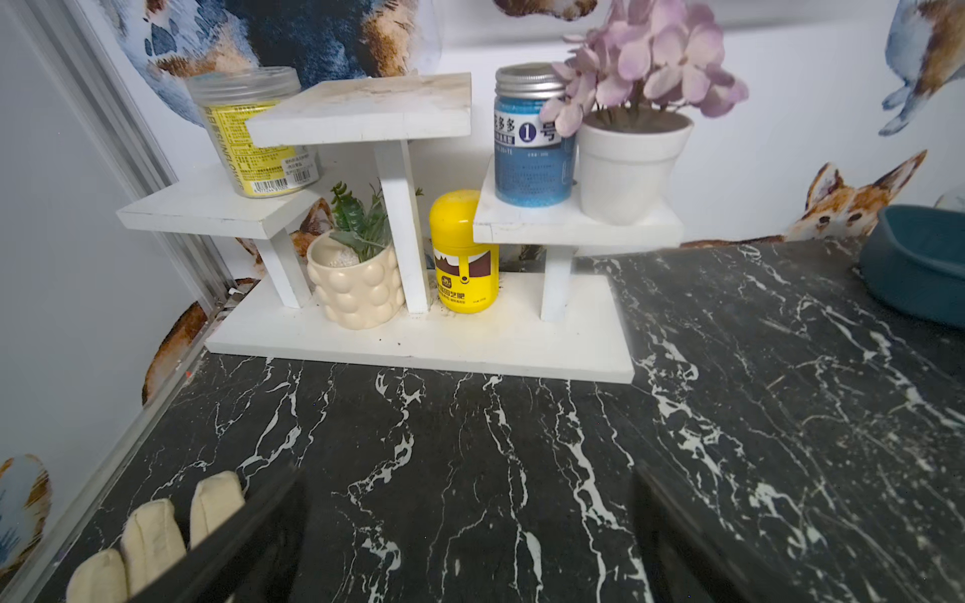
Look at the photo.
Q1. Please report the left/right offset of the beige work glove at (152,533) from the gripper. (Unit: centimetres)
A1. 22.8 cm to the left

Q2. Would the jaws have to travel up or down in the wrist-cam image to be aimed directly at the beige work glove at (152,533)?
A2. Down

Q3. Estimate the distance between the camera and the beige work glove at (152,533). (Unit: centimetres)
A3. Approx. 23.9 cm

